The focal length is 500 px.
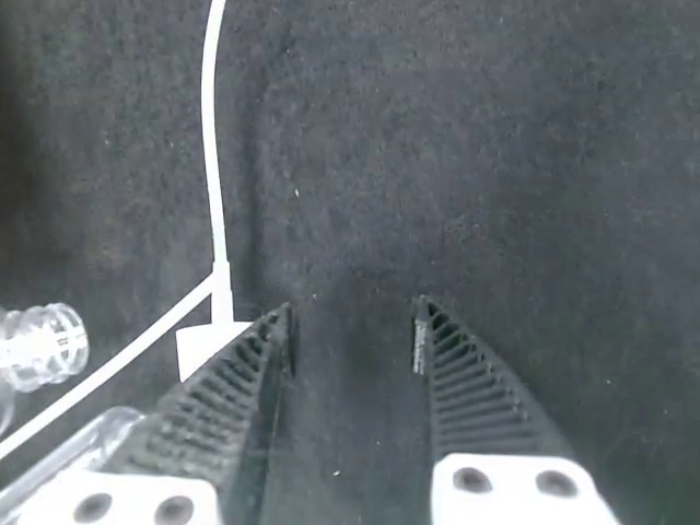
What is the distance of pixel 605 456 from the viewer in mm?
147

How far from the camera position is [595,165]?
15.2 centimetres

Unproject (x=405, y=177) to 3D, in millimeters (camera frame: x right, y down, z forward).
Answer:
(18, -24, 149)

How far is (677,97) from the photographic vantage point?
0.508 ft

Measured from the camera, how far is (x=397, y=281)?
0.146 meters

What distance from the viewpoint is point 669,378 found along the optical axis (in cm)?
14.9

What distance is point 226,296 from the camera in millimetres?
140

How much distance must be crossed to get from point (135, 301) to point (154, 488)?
0.077 meters

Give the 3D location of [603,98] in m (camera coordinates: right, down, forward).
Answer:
(0.080, -0.048, 0.153)

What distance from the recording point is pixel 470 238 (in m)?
0.148

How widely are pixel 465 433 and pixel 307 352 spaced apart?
65 mm

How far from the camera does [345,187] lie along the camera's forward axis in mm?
148

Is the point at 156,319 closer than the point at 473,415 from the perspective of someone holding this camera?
No

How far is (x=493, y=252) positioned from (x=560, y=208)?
2.5 cm

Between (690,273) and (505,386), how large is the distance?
93 millimetres

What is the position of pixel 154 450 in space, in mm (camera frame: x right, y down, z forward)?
(-32, 33, 84)

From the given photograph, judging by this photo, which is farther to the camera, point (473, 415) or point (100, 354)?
point (100, 354)

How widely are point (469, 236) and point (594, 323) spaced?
0.045 meters

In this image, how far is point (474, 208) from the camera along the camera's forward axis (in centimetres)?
14.9

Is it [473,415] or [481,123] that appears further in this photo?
[481,123]
